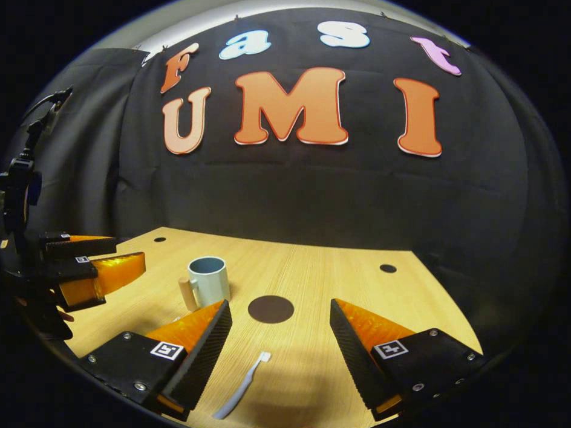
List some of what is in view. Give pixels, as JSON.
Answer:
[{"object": "toothbrush", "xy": [238, 395]}]

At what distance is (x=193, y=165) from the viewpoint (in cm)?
67.7

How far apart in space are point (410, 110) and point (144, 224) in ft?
3.75

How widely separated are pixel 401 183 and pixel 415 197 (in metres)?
0.07

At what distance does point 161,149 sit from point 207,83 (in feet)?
1.27

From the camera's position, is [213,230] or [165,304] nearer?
[165,304]

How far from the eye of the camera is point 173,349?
0.06 metres

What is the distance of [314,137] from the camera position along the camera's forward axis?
0.52 metres

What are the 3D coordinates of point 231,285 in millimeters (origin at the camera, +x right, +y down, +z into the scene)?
(-121, 184, 399)

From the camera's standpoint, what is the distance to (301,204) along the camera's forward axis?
23.93 inches

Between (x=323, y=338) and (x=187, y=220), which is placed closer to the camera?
(x=323, y=338)

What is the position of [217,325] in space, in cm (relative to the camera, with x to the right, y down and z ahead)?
(-4.5, 8.3, 10.2)

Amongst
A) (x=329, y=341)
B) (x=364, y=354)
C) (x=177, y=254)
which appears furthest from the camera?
(x=177, y=254)

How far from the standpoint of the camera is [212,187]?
684 millimetres

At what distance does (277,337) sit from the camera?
9.93 inches

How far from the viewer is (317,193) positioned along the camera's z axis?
0.58 meters

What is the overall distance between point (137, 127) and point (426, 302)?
1356 millimetres

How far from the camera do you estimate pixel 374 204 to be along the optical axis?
0.54 meters
